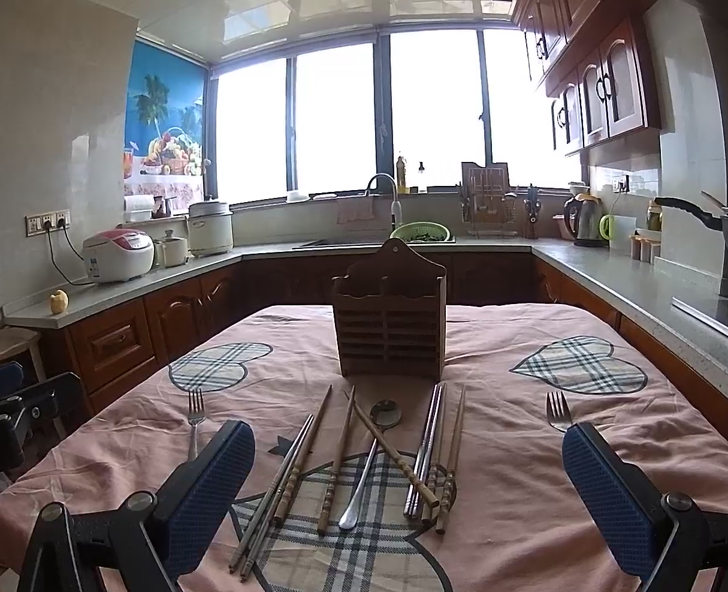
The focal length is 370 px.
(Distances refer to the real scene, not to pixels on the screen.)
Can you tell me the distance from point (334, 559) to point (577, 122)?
178.2cm

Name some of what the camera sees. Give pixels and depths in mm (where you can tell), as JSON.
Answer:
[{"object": "grey worktop", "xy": [597, 264]}, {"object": "sink tap", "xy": [394, 205], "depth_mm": 1940}, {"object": "rice cooker", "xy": [119, 255], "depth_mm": 1201}, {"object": "kettle", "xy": [583, 212], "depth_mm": 1381}, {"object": "wide window", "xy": [387, 114]}]

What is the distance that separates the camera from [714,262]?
1.815ft

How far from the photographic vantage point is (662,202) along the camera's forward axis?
1.939ft

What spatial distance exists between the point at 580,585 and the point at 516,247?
1444 mm

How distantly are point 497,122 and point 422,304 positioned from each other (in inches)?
79.60

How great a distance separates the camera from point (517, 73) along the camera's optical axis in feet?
6.15

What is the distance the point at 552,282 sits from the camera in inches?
44.63

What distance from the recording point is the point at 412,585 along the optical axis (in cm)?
17.7

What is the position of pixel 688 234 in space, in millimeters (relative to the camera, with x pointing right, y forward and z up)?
(822, 666, 175)

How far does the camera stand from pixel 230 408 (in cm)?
41.5

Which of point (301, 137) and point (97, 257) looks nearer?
point (97, 257)

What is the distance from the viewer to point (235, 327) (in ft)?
2.44

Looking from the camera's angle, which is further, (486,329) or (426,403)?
(486,329)

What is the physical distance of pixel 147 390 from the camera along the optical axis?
0.46 metres

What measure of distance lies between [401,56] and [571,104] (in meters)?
1.16

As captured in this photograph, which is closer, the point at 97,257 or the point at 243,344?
the point at 243,344

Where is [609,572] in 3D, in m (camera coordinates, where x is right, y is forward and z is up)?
(0.151, 0.146, -0.177)
